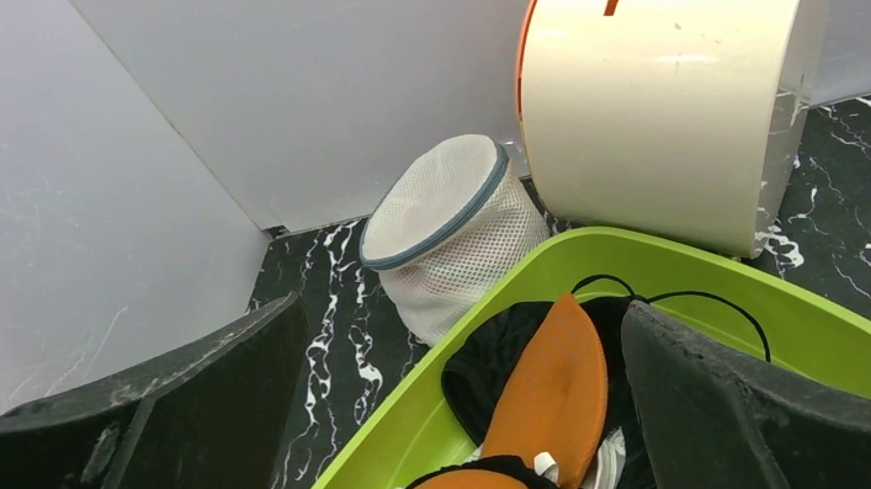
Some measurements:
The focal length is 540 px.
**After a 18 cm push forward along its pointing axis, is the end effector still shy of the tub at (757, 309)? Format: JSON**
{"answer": false}

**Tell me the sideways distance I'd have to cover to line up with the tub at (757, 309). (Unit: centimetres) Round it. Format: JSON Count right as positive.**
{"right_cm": 20}

